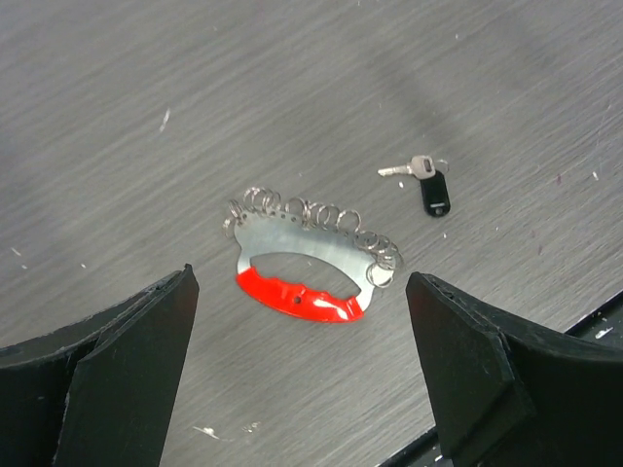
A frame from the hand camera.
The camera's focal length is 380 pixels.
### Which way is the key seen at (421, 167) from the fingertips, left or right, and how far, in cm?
10.8 cm to the right

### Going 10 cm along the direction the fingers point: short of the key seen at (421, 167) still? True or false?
true

